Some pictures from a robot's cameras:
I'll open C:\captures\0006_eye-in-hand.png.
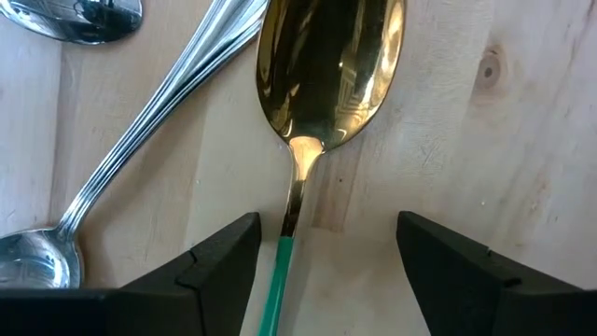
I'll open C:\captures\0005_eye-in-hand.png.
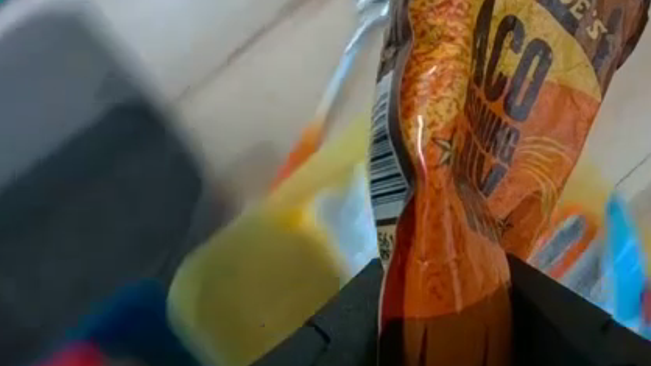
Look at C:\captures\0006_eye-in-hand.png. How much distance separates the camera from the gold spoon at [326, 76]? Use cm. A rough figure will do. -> 10 centimeters.
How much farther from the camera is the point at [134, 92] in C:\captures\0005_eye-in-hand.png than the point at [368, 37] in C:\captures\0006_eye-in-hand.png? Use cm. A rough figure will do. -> 25 centimeters.
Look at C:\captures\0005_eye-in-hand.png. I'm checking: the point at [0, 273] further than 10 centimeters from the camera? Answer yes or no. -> Yes.
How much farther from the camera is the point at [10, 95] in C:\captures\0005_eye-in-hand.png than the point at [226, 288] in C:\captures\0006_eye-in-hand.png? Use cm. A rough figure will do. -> 29 centimeters.
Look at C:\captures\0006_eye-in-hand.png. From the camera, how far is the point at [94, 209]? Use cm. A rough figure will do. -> 11 centimeters.
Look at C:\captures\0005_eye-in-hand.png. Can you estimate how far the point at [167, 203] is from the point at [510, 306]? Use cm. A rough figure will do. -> 27 centimeters.
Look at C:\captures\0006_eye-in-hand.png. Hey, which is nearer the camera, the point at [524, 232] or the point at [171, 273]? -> The point at [171, 273].
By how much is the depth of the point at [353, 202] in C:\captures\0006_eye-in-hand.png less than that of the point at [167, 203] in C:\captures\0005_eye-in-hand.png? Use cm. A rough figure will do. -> 21 centimeters.
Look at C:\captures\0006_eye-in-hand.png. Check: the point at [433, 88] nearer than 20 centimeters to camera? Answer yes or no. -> Yes.
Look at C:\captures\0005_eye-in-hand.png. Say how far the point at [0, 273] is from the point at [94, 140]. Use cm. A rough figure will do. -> 10 centimeters.
